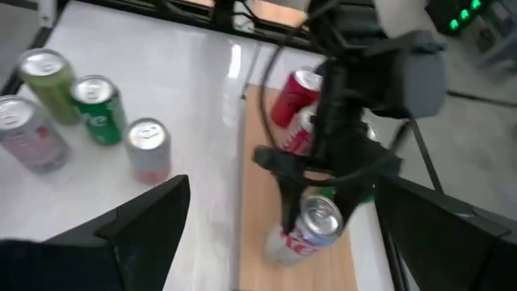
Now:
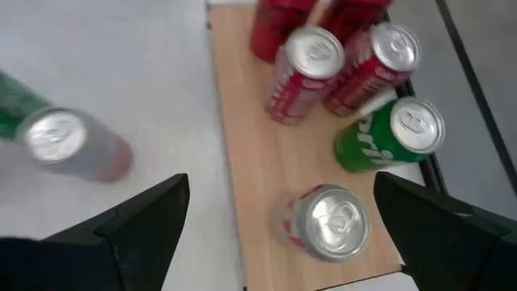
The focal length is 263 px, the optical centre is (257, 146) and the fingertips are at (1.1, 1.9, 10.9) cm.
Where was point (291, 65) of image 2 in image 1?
[300, 124]
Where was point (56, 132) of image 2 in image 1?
[148, 132]
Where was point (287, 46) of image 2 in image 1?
[300, 114]
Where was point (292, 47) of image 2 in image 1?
[303, 115]
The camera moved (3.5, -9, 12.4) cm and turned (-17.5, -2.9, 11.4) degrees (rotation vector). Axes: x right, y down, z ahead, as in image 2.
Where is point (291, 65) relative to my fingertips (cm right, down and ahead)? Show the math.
Match in image 1: (300, 124)
Lens distortion: small
Without the rotation = (300, 124) rotated by (17.5, 2.9, -11.4) degrees = (304, 28)
Disparity in y = 28 - 65 = -37 px
Pixels from centre = 28 - 146 = -118 px
Depth = (focal length * move down - pixels from centre * move ahead) / disparity = (263 * (-9) - (-118) * 12.4) / (-37) = (-2367 - (-1463.2)) / (-37) = -903.8 / (-37) = 24.4 cm
Right of the camera = (x - centre x) * depth / focal length = (291 - 257) * 24.4 / 263 = 3.2 cm
Down from the camera = (y - centre y) * depth / focal length = (65 - 146) * 24.4 / 263 = -7.5 cm
Offset = (right, down, depth) - fingertips = (3.2, -7.5, 24.4) - (1.1, 1.9, 10.9) = (2.1, -9.4, 13.5) cm
If I closed now, would that point be between the fingertips? no
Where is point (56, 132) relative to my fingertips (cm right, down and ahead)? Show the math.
Match in image 1: (148, 132)
Lens distortion: small
Without the rotation = (148, 132) rotated by (17.5, 2.9, -11.4) degrees = (149, 71)
Disparity in x = 149 - 56 = 93 px
Pixels from centre = 149 - 257 = -108 px
Depth = (focal length * move right - pixels from centre * move ahead) / disparity = (263 * 3.5 - (-108) * 12.4) / 93 = (920.5 - (-1339.2)) / 93 = 2259.7 / 93 = 24.3 cm
Right of the camera ≈ -18.8 cm
Down from the camera ≈ -1.3 cm
Offset = (right, down, depth) - fingertips = (-18.8, -1.3, 24.3) - (1.1, 1.9, 10.9) = (-19.9, -3.2, 13.4) cm
If I closed now, would that point be between the fingertips? no
